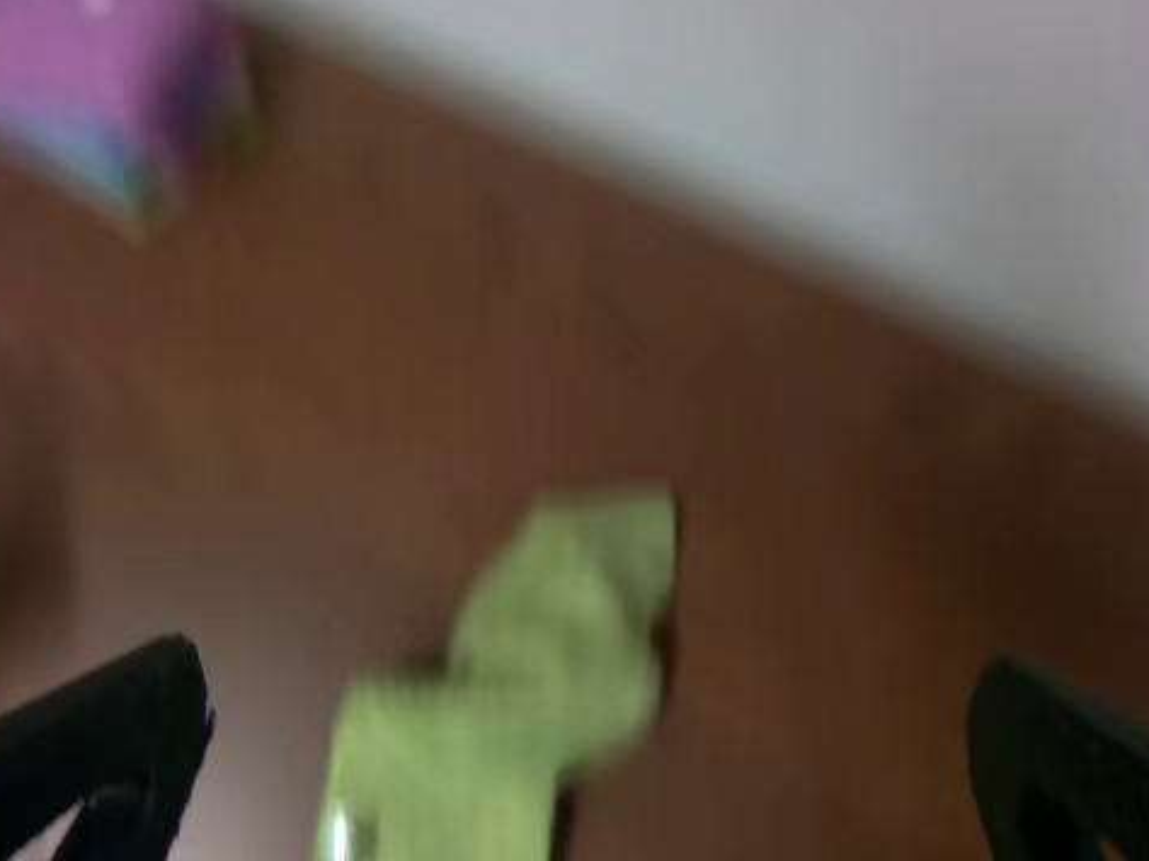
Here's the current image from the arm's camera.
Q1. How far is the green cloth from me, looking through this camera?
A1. 0.484m

